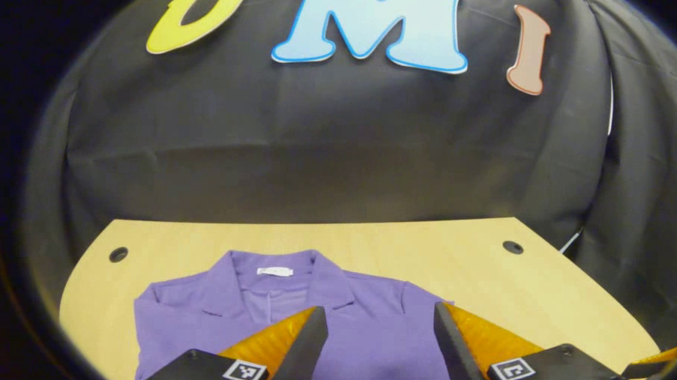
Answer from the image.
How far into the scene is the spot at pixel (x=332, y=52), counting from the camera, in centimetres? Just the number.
38.9
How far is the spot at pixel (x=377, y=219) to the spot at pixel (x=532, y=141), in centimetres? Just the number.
47.6
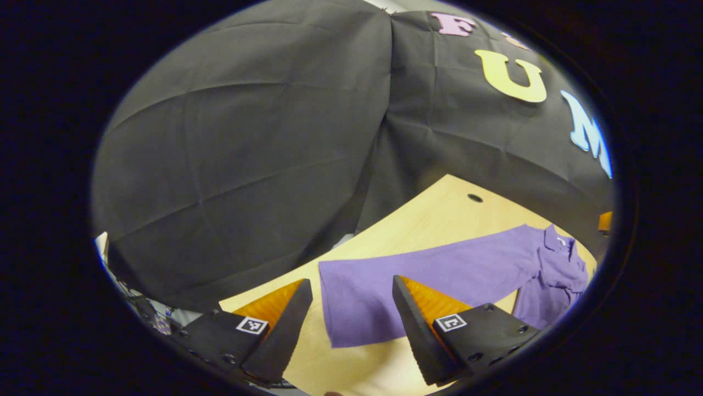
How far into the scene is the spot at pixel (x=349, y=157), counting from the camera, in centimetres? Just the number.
86.6
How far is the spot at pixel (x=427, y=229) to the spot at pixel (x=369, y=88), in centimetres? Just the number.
86.7
